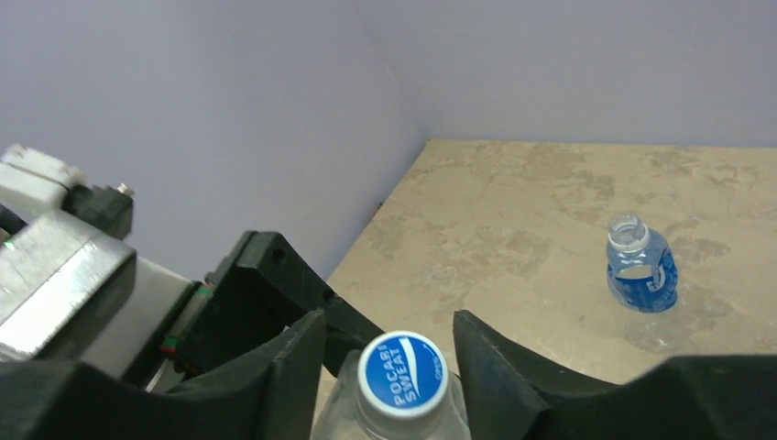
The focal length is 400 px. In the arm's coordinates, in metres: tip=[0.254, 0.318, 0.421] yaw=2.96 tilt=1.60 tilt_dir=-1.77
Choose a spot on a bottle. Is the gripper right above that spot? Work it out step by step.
Bottle: at (640, 261)
Spot straight below the gripper: below the image
Error right in the image ≈ 0.133 m
Error up in the image ≈ 0.156 m
Image right, in the arm's axes = (cos(yaw), sin(yaw)) = (cos(2.96), sin(2.96)) = (-0.984, 0.181)
Image up, in the arm's axes = (-sin(yaw), cos(yaw)) = (-0.181, -0.984)
Move = error right * image right + error up * image up = 0.133 * (-0.984, 0.181) + 0.156 * (-0.181, -0.984) = (-0.159, -0.129) m
Goal = tip + move = (0.254, 0.318) + (-0.159, -0.129) = (0.095, 0.189) m
Length of the move = sqrt((-0.159)^2 + (-0.129)^2) = 0.205 m
Lined up (within 0.02 m)? 0.205 >= 0.02, so no
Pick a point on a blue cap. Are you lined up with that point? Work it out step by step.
Blue cap: at (403, 367)
Spot straight below the gripper: below the image
Error right in the image ≈ 0.007 m
Error up in the image ≈ -0.021 m, after correcting for the viewing angle (in raw pixels, the point is above the landing spot)
Image right, in the arm's axes = (cos(yaw), sin(yaw)) = (cos(2.96), sin(2.96)) = (-0.984, 0.181)
Image up, in the arm's axes = (-sin(yaw), cos(yaw)) = (-0.181, -0.984)
Move = error right * image right + error up * image up = 0.007 * (-0.984, 0.181) + (-0.021) * (-0.181, -0.984) = (-0.003, 0.022) m
Goal = tip + move = (0.254, 0.318) + (-0.003, 0.022) = (0.251, 0.340) m
Length of the move = sqrt((-0.003)^2 + 0.022^2) = 0.022 m
Lined up (within 0.02 m)? 0.022 >= 0.02, so no
